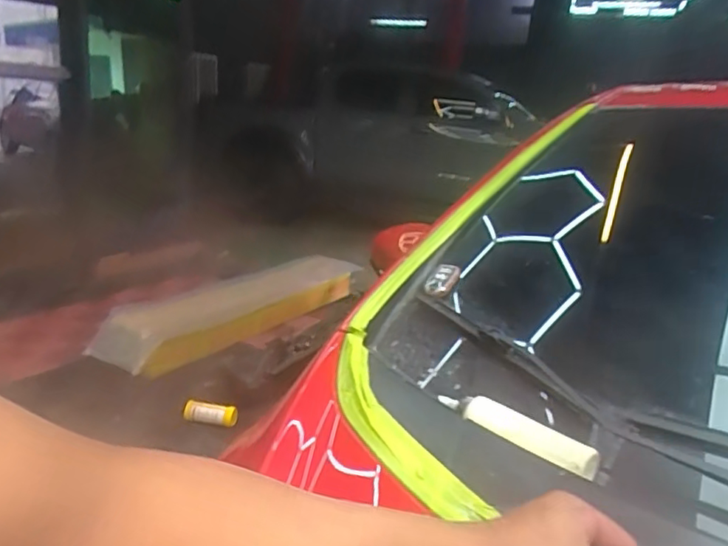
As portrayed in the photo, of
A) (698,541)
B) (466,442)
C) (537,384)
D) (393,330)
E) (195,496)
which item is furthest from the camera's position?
(393,330)

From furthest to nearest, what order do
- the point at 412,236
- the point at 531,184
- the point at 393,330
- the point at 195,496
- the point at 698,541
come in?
the point at 531,184 > the point at 412,236 > the point at 393,330 > the point at 698,541 > the point at 195,496

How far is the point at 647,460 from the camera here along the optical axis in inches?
25.86

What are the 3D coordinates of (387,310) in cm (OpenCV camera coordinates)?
(3.9, 6.3, 94.9)

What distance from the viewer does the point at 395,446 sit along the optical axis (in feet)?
2.134

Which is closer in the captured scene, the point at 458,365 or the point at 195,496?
the point at 195,496

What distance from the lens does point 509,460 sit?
626mm

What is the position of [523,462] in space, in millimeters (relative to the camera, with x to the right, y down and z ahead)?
(172, 204, 620)

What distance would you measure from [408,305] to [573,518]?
1.929 feet

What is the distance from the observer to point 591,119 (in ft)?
4.837

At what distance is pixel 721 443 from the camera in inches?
25.60

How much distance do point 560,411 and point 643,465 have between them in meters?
0.107

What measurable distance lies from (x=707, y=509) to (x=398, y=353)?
16.78 inches

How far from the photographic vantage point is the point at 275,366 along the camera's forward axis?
2881 millimetres

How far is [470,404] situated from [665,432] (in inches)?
8.93

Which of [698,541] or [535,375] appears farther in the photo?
[535,375]

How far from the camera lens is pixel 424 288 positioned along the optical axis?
960 millimetres

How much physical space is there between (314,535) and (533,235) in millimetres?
1686

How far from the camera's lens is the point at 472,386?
2.587ft

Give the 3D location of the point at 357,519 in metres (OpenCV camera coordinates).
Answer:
(-0.004, 0.153, 0.358)

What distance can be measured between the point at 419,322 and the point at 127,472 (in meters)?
0.643

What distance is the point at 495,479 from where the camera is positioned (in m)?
0.605
